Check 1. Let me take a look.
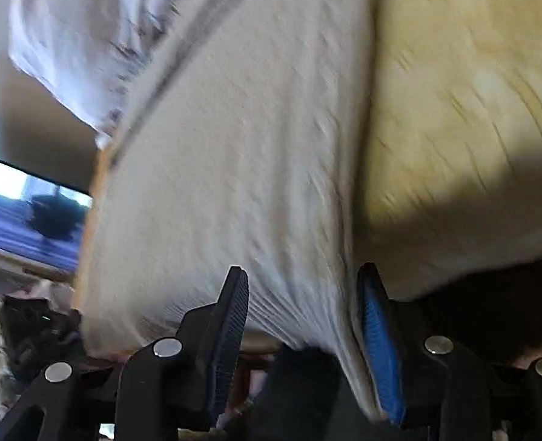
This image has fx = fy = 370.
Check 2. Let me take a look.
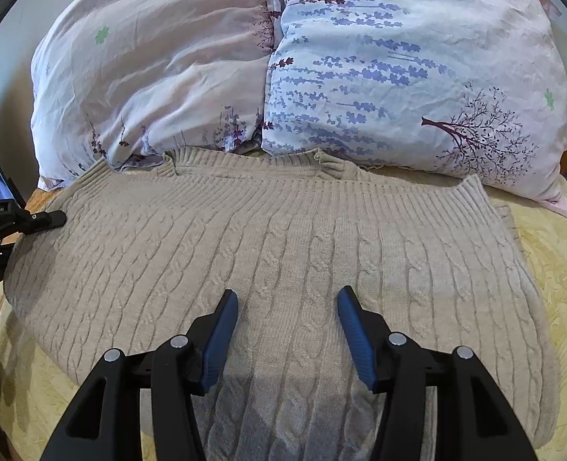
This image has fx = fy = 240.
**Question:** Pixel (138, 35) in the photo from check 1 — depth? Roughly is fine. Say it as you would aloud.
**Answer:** Five hundred twenty-six millimetres

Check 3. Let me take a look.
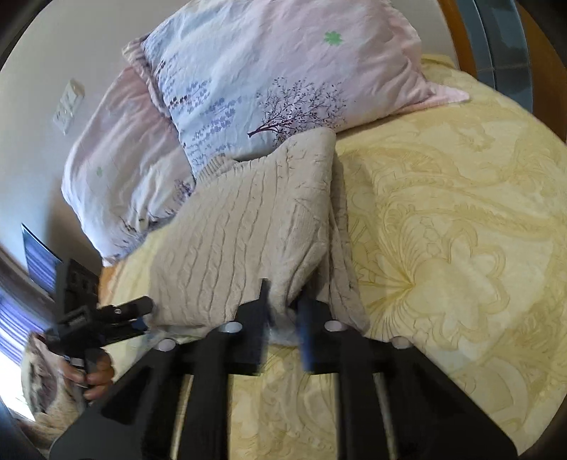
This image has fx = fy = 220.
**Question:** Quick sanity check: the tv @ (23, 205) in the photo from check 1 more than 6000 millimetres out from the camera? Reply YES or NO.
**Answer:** NO

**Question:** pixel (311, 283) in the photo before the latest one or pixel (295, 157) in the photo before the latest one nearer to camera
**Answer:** Pixel (311, 283) in the photo before the latest one

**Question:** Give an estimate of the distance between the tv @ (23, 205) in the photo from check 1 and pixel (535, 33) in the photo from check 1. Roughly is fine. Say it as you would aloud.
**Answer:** Three thousand seven hundred forty-eight millimetres

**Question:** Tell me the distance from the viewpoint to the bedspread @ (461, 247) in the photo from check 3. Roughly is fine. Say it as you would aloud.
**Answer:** One hundred twenty-one millimetres

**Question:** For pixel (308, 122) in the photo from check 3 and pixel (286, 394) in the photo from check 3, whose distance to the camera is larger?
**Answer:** Pixel (308, 122) in the photo from check 3

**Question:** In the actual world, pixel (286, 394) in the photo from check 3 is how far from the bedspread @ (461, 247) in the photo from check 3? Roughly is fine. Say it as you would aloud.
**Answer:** One hundred sixty-five millimetres

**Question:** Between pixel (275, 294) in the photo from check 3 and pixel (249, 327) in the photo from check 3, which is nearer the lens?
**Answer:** Pixel (249, 327) in the photo from check 3

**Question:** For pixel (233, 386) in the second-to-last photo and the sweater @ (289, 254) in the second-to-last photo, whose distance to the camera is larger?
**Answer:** The sweater @ (289, 254) in the second-to-last photo

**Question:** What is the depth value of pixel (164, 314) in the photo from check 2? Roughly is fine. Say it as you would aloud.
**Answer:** One hundred ten millimetres

